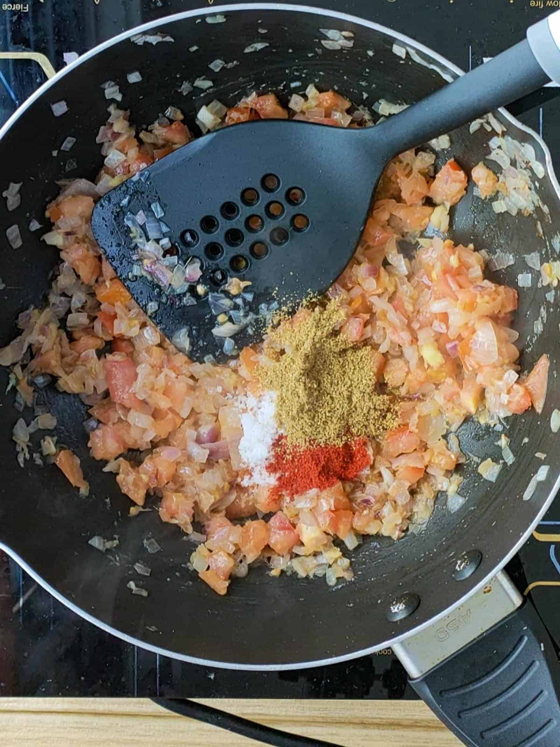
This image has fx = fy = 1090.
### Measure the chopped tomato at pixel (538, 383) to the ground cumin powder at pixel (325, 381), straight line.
3.3 inches.

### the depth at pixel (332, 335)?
17.3 inches.

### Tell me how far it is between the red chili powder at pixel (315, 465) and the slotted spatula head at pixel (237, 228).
3.9 inches.

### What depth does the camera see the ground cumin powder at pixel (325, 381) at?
17.0 inches.

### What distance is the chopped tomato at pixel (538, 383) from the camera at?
16.9 inches.

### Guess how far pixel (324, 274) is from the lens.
16.8 inches.

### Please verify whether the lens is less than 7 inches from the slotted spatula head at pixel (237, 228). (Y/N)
N.

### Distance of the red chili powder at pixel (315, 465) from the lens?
17.1 inches.

